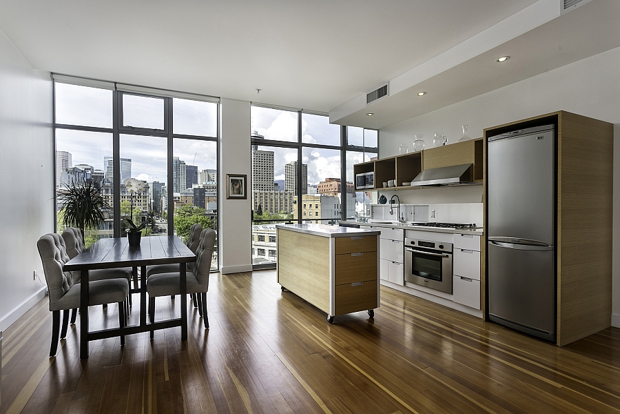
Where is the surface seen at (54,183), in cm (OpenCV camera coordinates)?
(-368, -34, 482)

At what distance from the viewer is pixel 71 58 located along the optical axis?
4.10 meters

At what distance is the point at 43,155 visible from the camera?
4.44 m

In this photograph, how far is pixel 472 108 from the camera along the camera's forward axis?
471 centimetres

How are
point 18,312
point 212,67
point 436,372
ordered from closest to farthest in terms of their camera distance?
point 436,372, point 18,312, point 212,67

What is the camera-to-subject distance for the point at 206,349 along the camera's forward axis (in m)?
2.78

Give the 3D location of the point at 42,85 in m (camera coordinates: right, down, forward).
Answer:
(-3.55, -1.61, 4.45)

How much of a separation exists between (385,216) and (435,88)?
2.53 metres

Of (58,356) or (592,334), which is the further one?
(592,334)

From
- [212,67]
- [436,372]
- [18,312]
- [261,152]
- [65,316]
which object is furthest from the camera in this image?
[261,152]

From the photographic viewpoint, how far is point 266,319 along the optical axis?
354 centimetres

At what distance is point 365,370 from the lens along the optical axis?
95.7 inches

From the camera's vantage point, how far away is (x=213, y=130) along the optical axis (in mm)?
5910

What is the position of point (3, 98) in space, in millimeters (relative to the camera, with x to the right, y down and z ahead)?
(-3058, -1081, 3342)

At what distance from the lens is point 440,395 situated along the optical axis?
6.89 feet

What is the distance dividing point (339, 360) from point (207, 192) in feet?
13.4

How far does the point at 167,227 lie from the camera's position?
5.50m

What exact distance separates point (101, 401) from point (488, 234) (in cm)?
353

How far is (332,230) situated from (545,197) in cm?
202

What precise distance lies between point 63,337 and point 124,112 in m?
3.54

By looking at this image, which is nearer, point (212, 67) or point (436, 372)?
point (436, 372)

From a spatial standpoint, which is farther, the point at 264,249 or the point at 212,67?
the point at 264,249

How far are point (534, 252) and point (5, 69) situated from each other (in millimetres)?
5475
